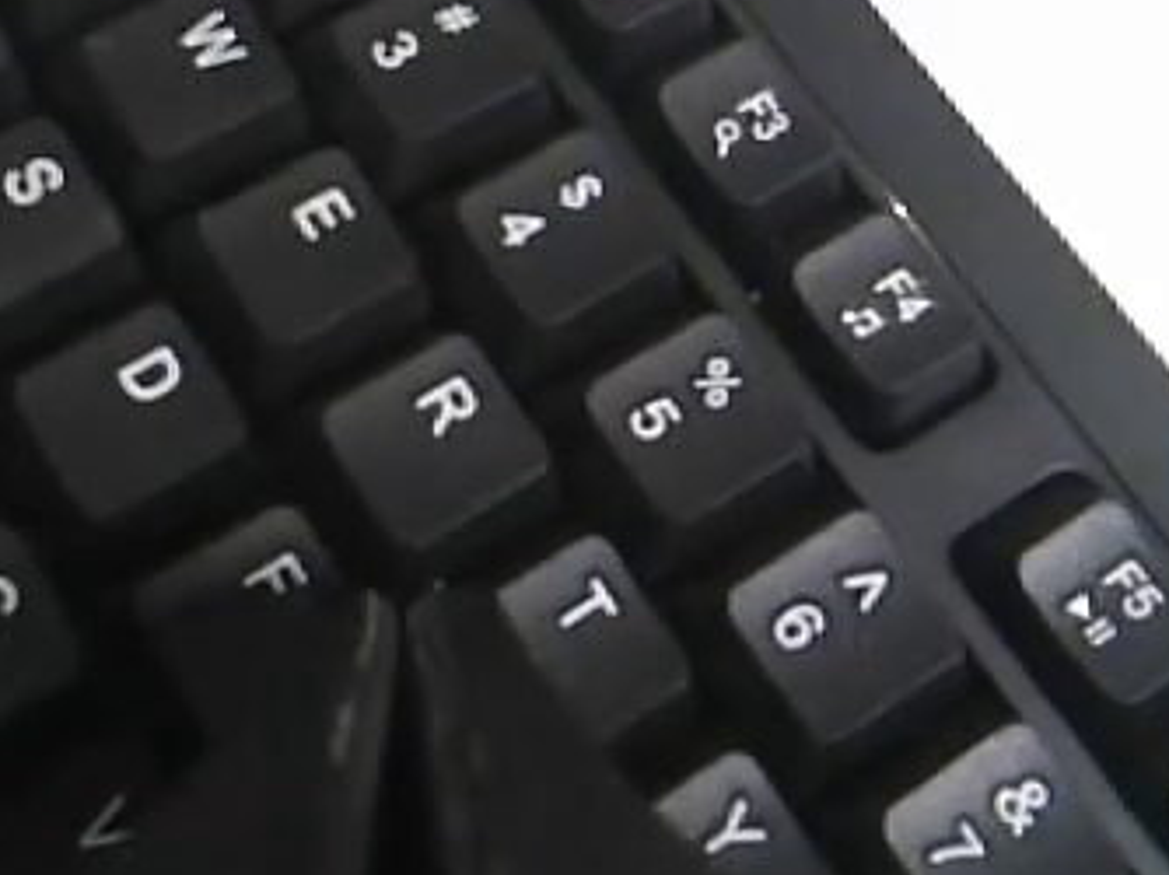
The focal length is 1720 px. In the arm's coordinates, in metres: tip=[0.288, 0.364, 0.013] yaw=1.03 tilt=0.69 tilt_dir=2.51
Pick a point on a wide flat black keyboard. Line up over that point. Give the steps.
Wide flat black keyboard: pixel (152, 397)
Going straight down, the gripper lands at: (393, 811)
Offset right in the image ~ -0.019 m
Offset up in the image ~ 0.030 m
Image right, in the arm's axes = (cos(yaw), sin(yaw)) = (cos(1.03), sin(1.03)) = (0.515, 0.857)
Image up, in the arm's axes = (-sin(yaw), cos(yaw)) = (-0.857, 0.515)
Move = offset right * image right + offset up * image up = -0.019 * (0.515, 0.857) + 0.030 * (-0.857, 0.515) = (-0.035, -0.001) m
Target = tip + move = (0.288, 0.364) + (-0.035, -0.001) = (0.253, 0.363) m
Distance to move = sqrt((-0.035)**2 + (-0.001)**2) = 0.035 m
Lined up to begin with (within 0.02 m)? 0.035 >= 0.02, so no
